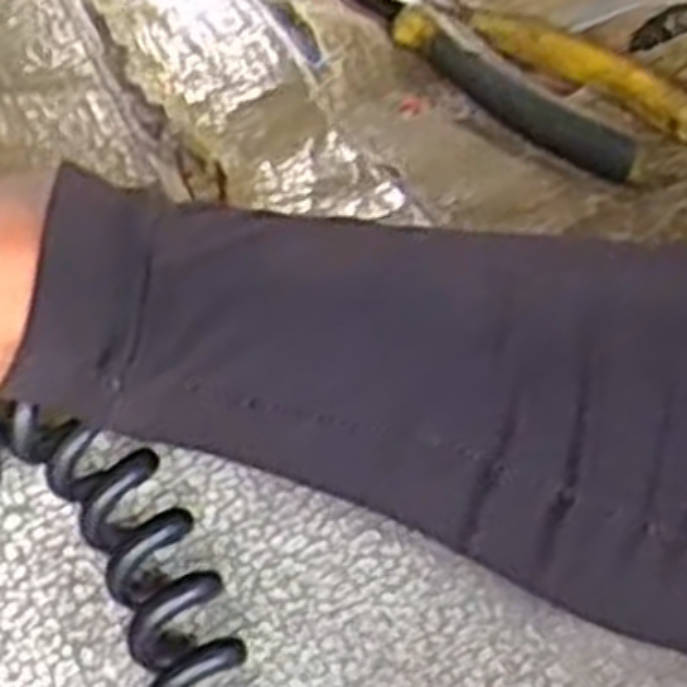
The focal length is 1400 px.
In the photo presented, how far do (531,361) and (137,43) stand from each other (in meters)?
0.219

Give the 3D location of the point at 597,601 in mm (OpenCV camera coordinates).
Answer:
(53, 54, 305)

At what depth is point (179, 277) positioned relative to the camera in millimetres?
262

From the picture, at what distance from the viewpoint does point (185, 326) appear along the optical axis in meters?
0.264

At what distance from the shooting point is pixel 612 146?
0.461m

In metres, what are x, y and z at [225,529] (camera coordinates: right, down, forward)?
(-0.026, 0.042, 0.314)

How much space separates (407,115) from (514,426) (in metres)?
0.224

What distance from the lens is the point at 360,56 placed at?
49.9 centimetres

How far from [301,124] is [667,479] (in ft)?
0.670

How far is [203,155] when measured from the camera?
0.411 m

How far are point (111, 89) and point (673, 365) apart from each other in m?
0.216

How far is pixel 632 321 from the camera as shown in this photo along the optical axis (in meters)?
0.286

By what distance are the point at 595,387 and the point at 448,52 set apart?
250 millimetres

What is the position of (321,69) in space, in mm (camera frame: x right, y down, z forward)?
(-8, -94, 480)

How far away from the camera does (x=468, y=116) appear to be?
0.492 meters

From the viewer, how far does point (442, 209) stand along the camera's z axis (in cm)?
42.3

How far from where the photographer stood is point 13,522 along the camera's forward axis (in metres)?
0.308

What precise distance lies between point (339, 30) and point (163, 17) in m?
0.074
